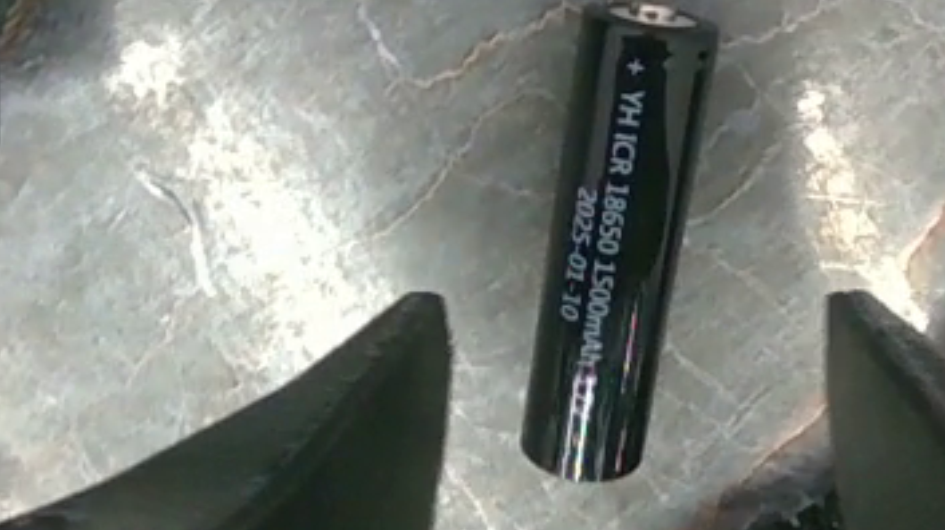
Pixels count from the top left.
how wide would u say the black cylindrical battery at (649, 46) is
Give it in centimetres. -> Roughly 1.7 centimetres.
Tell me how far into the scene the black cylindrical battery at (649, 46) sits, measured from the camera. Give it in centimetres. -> Roughly 14.3 centimetres.
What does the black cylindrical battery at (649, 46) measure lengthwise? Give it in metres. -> Roughly 0.067 metres.
